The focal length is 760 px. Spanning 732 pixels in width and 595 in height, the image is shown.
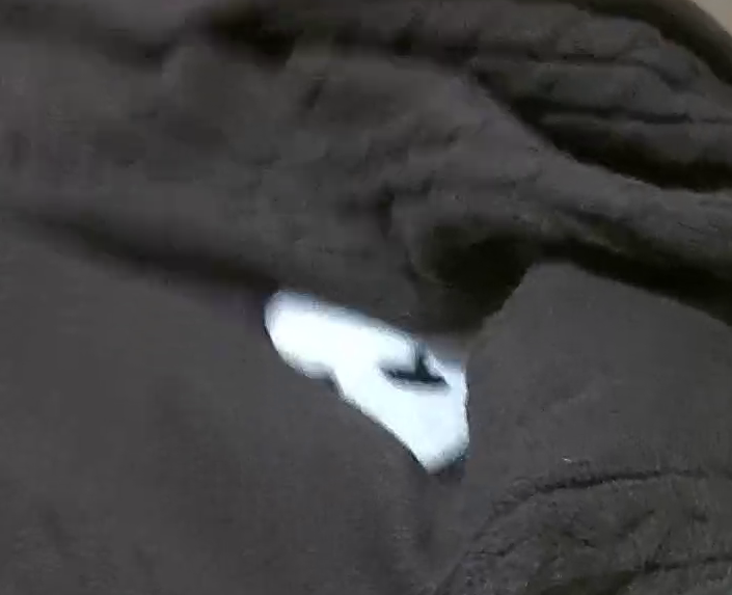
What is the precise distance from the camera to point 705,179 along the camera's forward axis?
0.739 feet

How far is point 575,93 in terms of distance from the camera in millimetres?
235

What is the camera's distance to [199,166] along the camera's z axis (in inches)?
10.76

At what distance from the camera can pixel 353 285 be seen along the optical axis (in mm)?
240

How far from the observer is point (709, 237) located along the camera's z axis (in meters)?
0.19

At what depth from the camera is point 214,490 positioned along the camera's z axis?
0.19 m

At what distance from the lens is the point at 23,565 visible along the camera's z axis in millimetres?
182

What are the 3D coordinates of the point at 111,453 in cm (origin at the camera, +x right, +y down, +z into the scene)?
(-7.0, 4.0, 20.2)

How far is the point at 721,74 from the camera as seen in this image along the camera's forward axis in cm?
23.6

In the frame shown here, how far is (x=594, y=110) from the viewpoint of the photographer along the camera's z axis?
0.23 meters
